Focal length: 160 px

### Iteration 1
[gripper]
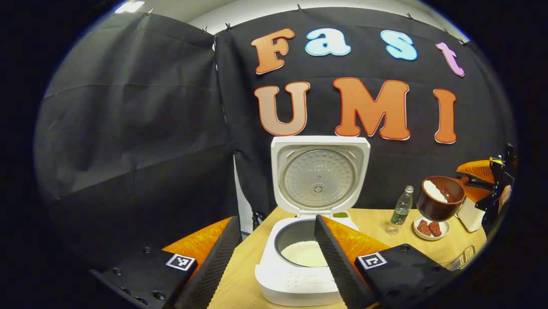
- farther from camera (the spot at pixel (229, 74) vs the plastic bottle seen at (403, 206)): The spot at pixel (229, 74).
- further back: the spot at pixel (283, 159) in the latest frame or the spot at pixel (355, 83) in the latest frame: The spot at pixel (355, 83) in the latest frame.
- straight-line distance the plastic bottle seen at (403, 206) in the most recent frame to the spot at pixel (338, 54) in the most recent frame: 77.7 centimeters.

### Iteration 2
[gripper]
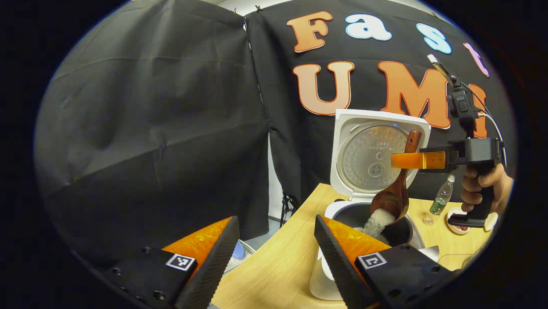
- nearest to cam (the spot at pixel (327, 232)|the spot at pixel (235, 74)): The spot at pixel (327, 232).

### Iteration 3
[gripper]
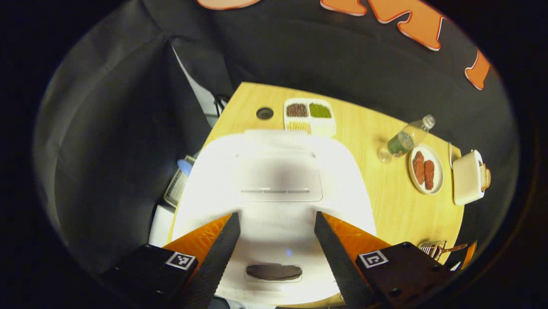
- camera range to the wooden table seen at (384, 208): 35.1 centimeters.
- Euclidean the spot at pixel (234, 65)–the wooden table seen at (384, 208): 81.9 centimeters.
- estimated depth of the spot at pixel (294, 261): 14.7 centimeters.
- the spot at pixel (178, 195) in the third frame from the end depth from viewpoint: 63.3 centimeters.
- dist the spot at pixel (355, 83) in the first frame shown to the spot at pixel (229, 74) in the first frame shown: 75.4 centimeters.
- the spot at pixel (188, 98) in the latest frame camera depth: 82.0 centimeters.
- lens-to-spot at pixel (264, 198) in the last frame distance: 20.3 centimeters.
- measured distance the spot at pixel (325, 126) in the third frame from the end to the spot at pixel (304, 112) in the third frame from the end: 13.3 centimeters.
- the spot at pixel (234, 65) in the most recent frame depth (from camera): 59.8 centimeters.
